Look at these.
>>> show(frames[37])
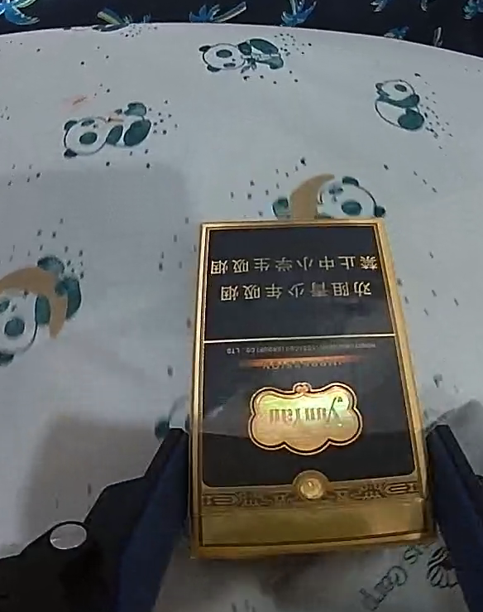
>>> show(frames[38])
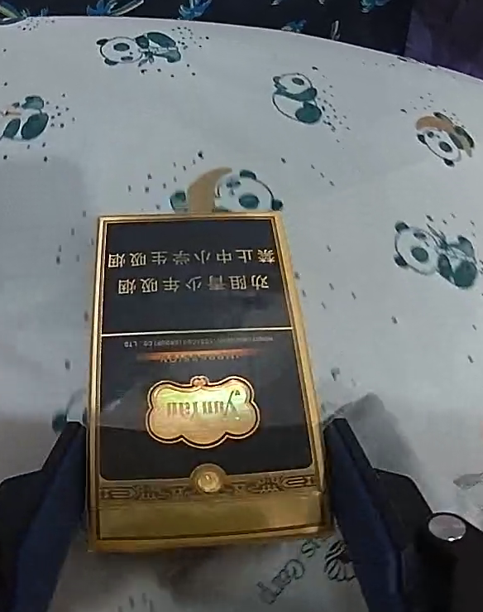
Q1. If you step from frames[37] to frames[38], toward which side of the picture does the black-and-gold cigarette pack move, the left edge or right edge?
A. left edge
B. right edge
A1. A. left edge

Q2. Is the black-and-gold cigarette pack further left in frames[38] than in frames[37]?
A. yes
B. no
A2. A. yes

